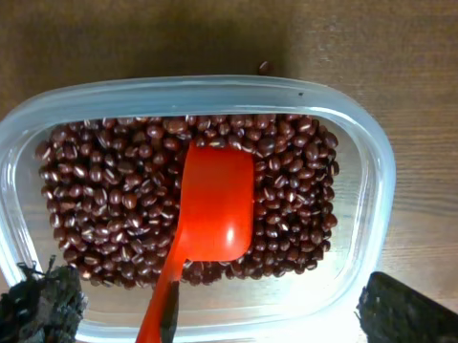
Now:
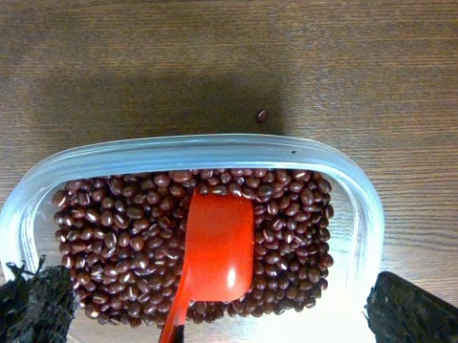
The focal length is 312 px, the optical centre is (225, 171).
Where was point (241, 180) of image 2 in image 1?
[241, 132]
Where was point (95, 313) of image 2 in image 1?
[87, 274]
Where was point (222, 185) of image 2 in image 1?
[220, 137]
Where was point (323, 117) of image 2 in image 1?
[329, 71]
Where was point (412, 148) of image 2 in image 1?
[422, 106]
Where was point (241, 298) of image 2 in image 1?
[239, 260]
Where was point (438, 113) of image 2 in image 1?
[453, 68]
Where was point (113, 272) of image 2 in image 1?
[104, 231]
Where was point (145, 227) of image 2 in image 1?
[138, 184]
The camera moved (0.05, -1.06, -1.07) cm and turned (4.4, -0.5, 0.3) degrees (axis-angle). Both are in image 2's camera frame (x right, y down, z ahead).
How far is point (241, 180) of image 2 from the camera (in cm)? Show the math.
Match in image 1: (241, 132)
Lens distortion: small
With the camera's turn undone = (241, 132) rotated by (-4.4, 0.5, -0.3) degrees = (243, 156)
Shift in y = 156 - 180 = -24 px
Pixels from centre = 156 - 171 = -15 px
Depth = (focal length × move down - pixels from centre × move ahead) / shift = (312 × (-1.06) - (-15) × (-1.07)) / (-24) = (-330.72 - 16.05) / (-24) = -346.77 / (-24) = 14.4 cm
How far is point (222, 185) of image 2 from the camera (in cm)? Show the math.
Match in image 1: (220, 137)
Lens distortion: small
With the camera's turn undone = (220, 137) rotated by (-4.4, 0.5, -0.3) degrees = (223, 161)
Shift in y = 161 - 185 = -24 px
Pixels from centre = 161 - 171 = -10 px
Depth = (focal length × move down - pixels from centre × move ahead) / shift = (312 × (-1.06) - (-10) × (-1.07)) / (-24) = (-330.72 - 10.7) / (-24) = -341.42 / (-24) = 14.2 cm
